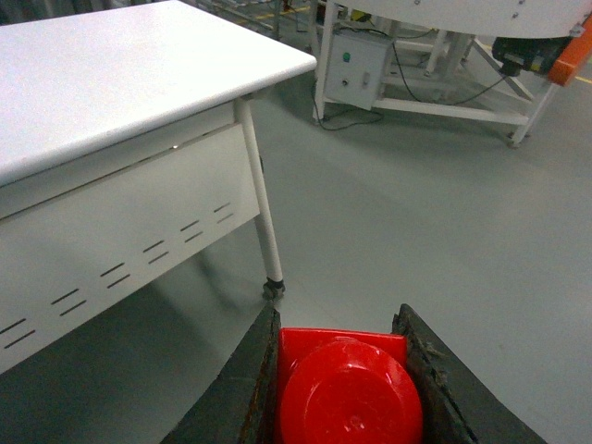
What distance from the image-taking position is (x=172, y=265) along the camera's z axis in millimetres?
840

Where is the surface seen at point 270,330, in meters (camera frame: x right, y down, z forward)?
(-0.007, 0.023, 0.086)

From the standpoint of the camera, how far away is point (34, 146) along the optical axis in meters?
0.466

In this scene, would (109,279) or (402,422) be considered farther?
(109,279)

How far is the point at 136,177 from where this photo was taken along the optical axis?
700 millimetres

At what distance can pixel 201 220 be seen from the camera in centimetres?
86.1

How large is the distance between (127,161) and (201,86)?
0.201 meters

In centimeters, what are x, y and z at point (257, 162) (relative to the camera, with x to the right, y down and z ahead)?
(-10.5, -16.6, 89.9)

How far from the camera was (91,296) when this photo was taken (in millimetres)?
730

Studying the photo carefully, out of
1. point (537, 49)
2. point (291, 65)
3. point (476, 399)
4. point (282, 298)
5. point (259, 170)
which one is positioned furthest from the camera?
point (537, 49)

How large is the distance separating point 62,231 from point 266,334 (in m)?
0.683

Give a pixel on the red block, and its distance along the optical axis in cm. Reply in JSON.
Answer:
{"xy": [344, 387], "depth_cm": 7.0}

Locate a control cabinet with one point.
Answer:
(355,59)

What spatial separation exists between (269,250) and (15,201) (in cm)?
62.7

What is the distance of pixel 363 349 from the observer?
0.076 meters

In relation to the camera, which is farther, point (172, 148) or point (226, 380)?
point (172, 148)

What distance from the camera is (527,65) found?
1.711 m

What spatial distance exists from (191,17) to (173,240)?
515mm

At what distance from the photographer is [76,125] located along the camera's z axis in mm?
506
